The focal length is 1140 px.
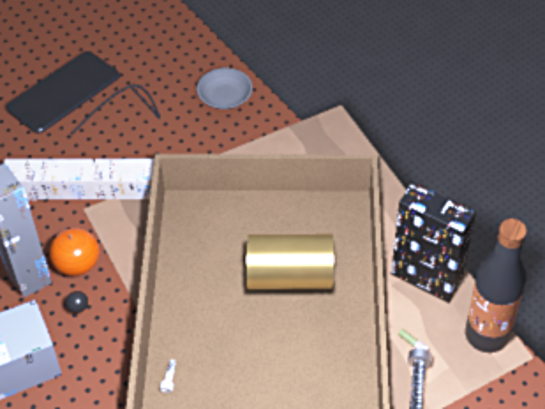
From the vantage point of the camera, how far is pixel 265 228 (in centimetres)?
158.1

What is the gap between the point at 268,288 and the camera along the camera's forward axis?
4.790 ft

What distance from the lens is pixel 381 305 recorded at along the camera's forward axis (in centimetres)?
141.7

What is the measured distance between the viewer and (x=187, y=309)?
150.6 cm

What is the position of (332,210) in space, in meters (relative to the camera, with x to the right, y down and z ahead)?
(0.083, 0.009, 1.596)

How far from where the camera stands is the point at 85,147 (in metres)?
1.68

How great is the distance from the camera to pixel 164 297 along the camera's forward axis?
4.981 ft

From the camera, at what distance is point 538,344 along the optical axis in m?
2.17

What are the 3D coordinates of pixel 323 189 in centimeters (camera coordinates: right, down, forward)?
(7.2, -2.1, 161.5)

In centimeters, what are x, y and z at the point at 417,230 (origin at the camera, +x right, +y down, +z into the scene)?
(18.1, 3.3, 142.4)

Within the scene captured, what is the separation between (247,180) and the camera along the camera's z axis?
1.60 meters

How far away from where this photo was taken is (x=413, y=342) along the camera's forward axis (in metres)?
1.46
